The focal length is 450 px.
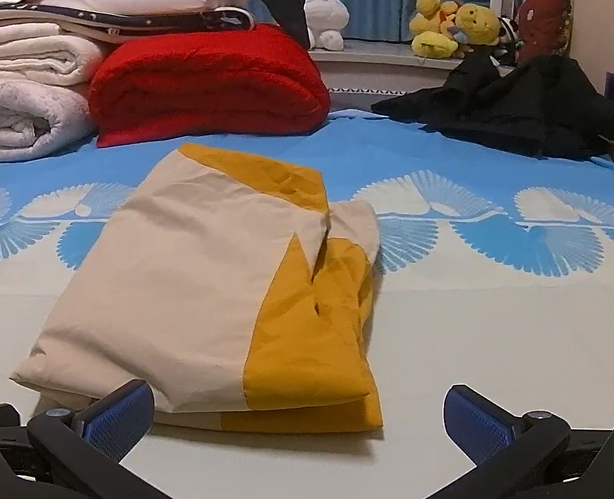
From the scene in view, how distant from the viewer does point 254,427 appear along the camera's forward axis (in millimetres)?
321

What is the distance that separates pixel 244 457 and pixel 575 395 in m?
0.317

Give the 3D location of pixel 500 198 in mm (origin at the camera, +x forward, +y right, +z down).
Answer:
(755, 349, -95)

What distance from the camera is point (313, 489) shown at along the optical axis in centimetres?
28.1

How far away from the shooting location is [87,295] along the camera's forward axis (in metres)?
0.368

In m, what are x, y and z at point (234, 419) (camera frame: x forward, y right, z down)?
(0.319, -0.054, 0.128)

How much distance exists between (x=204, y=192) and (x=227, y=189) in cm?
2.7

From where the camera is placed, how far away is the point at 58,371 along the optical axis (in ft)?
1.018

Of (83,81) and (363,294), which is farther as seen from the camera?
(83,81)

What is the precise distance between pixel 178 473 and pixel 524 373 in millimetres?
331

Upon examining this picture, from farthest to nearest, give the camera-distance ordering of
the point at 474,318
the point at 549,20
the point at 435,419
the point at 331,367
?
the point at 549,20, the point at 474,318, the point at 435,419, the point at 331,367

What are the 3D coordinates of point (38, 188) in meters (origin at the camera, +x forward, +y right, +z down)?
(0.817, -0.563, -0.137)

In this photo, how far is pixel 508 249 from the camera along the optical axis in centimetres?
60.1

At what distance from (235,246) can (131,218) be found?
148 mm

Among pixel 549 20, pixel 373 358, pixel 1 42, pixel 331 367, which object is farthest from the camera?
pixel 549 20

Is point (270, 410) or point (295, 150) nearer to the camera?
point (270, 410)

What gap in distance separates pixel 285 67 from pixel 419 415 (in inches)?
33.54

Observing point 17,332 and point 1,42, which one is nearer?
point 17,332

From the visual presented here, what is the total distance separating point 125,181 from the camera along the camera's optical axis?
82.7cm

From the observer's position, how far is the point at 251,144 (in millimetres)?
995

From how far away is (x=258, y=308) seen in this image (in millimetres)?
351

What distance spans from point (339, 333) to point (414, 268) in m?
0.251

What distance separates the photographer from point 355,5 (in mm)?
1943
